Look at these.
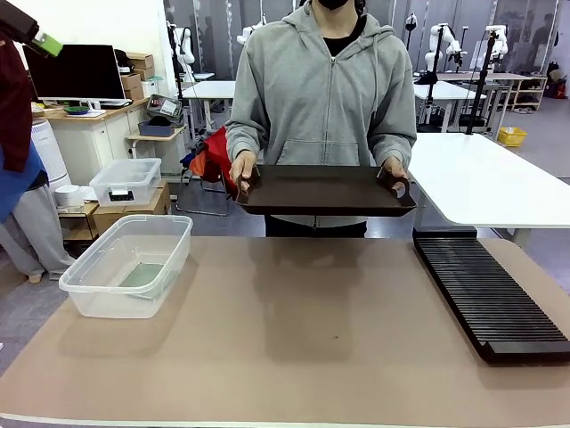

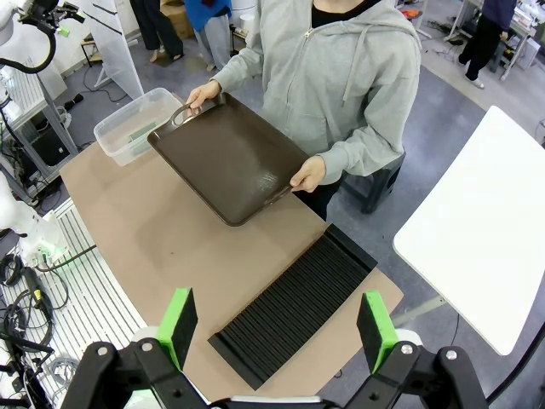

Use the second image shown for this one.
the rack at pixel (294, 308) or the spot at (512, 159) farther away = the spot at (512, 159)
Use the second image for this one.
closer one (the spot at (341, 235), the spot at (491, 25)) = the spot at (341, 235)
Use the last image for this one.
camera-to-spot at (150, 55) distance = 282.6 centimetres
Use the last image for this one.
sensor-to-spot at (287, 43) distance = 71.0 centimetres
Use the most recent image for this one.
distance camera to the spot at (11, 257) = 96.1 centimetres
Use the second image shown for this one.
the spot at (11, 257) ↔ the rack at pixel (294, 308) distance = 118.7 centimetres
